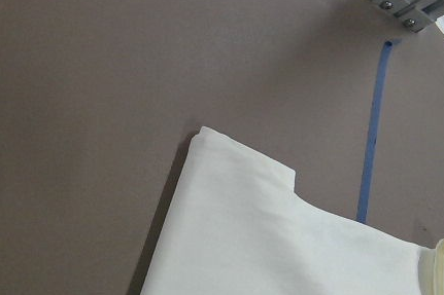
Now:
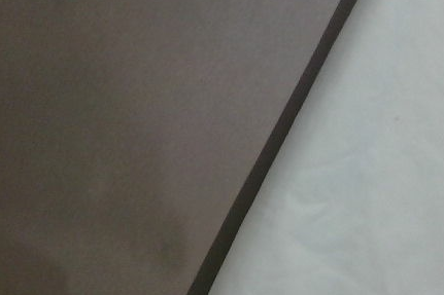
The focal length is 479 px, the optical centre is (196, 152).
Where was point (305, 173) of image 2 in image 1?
out of view
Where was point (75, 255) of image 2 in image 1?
out of view
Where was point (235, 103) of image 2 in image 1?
out of view
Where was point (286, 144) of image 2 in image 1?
out of view
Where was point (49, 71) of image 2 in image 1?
out of view
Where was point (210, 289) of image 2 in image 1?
out of view
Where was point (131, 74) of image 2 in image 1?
out of view
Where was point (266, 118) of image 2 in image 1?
out of view
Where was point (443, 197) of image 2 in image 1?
out of view
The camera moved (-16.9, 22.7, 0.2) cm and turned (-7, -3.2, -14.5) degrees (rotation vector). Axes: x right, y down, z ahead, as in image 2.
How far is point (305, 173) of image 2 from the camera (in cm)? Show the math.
Match in image 1: out of view, so can't triangulate
Depth by eye ≈ 23.6 cm
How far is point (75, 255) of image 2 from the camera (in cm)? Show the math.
Match in image 1: out of view, so can't triangulate
Depth by eye ≈ 18.5 cm
